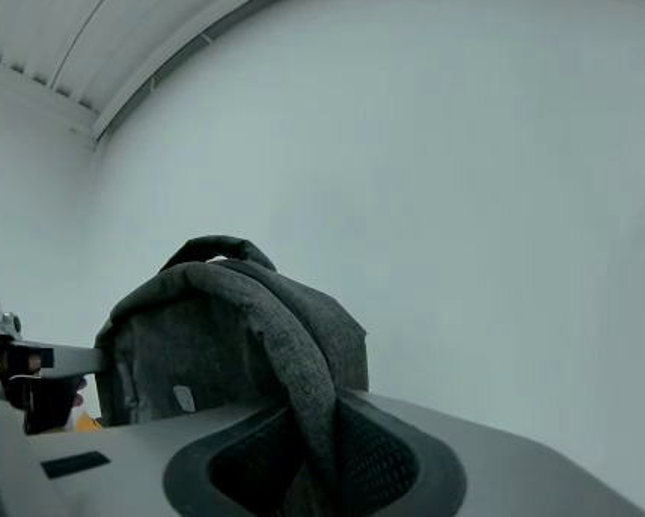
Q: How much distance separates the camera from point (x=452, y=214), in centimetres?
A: 36.3 centimetres.
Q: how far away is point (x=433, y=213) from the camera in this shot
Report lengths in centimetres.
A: 37.7 centimetres.
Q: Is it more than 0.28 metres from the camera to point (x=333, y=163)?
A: Yes.
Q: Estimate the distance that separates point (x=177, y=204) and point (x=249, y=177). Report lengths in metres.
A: 0.316 metres.
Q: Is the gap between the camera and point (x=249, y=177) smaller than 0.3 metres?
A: No.
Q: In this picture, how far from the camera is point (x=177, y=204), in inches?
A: 26.8 inches.
